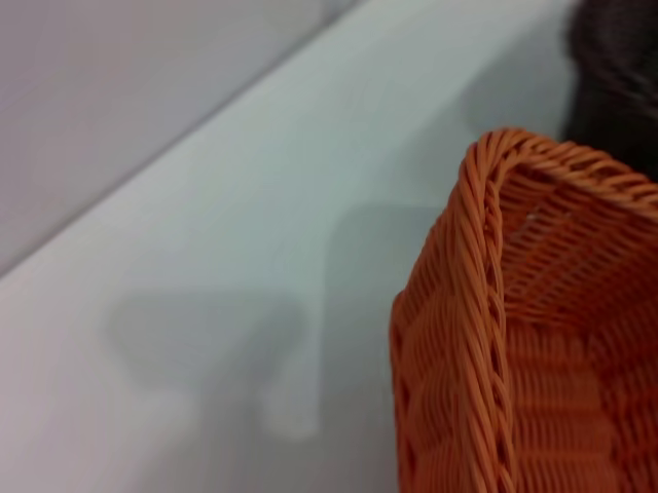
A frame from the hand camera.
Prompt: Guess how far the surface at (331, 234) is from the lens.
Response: approximately 41.5 centimetres

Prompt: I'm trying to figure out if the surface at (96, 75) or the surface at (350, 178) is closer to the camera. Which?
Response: the surface at (96, 75)

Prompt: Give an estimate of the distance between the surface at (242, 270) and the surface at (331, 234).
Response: approximately 6.4 centimetres

